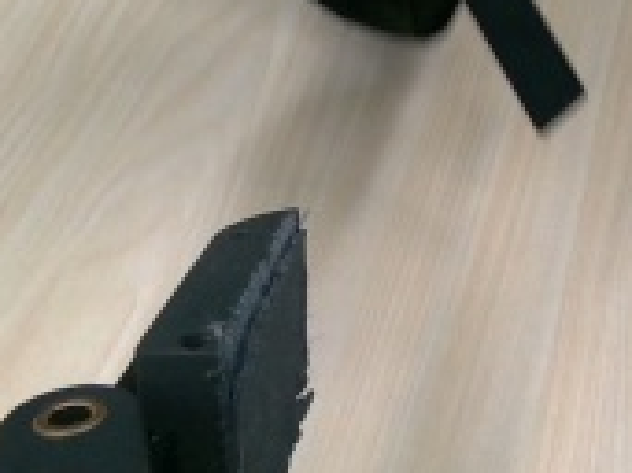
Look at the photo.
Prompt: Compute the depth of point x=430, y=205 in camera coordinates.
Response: Looks like 255 mm.

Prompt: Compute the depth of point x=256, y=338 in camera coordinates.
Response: Looks like 80 mm.

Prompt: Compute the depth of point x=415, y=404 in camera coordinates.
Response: Looks like 221 mm.

